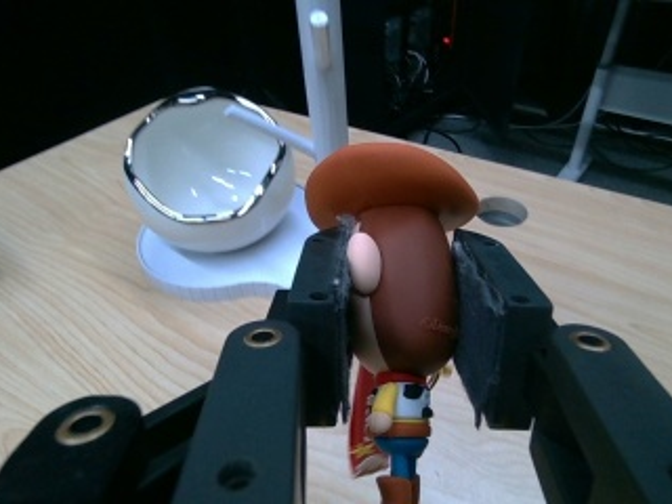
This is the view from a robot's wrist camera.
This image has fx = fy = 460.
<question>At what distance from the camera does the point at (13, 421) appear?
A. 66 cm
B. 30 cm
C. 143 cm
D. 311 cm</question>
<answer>B</answer>
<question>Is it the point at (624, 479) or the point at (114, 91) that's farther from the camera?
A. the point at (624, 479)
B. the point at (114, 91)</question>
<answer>B</answer>
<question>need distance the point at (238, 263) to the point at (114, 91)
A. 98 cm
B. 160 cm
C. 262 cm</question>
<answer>A</answer>
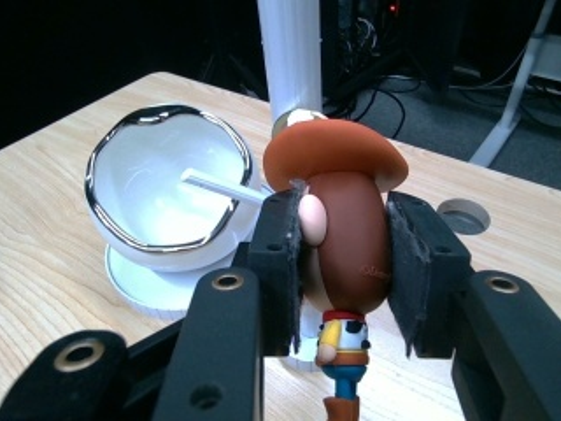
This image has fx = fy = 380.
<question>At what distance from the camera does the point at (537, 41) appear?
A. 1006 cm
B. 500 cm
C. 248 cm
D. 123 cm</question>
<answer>D</answer>
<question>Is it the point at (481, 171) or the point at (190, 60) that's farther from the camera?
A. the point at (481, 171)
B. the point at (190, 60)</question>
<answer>B</answer>
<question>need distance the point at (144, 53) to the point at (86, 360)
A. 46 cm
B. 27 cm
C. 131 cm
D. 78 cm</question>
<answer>C</answer>
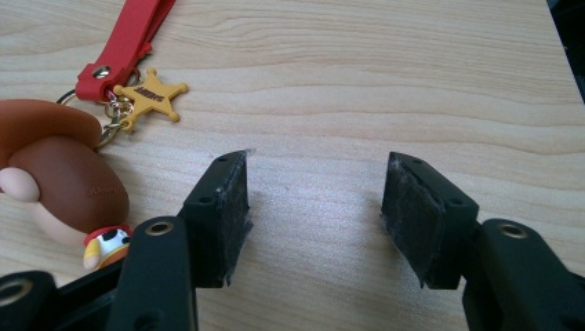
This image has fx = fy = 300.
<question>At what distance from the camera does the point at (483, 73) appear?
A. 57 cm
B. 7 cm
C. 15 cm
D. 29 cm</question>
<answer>C</answer>
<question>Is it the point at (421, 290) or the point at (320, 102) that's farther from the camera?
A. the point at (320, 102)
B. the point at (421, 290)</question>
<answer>A</answer>
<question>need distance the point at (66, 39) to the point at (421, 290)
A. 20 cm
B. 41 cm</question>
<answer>A</answer>
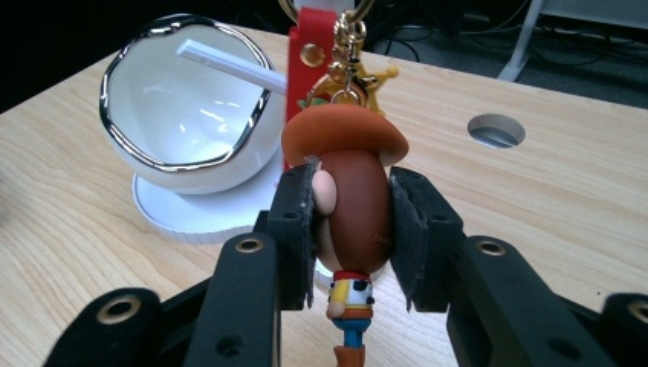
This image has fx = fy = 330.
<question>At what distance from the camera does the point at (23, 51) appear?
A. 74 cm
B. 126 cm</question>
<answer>A</answer>
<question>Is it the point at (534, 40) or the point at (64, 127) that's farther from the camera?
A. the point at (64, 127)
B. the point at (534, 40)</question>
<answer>B</answer>
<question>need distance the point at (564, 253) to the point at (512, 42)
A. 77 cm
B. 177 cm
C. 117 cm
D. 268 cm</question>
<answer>B</answer>
